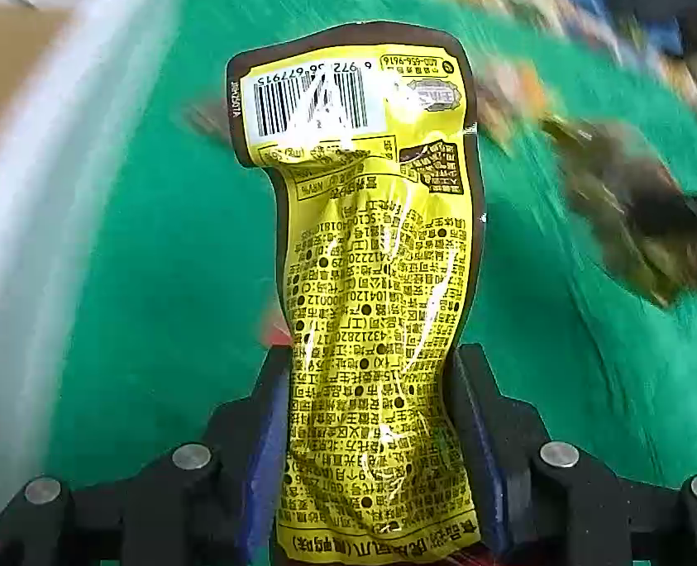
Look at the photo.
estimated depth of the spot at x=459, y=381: 10.7 centimeters
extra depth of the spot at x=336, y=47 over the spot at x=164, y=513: 5.0 centimeters
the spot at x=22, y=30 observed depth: 34.6 centimeters
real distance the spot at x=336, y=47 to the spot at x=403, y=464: 10.1 centimeters
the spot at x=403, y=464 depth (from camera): 10.8 centimeters
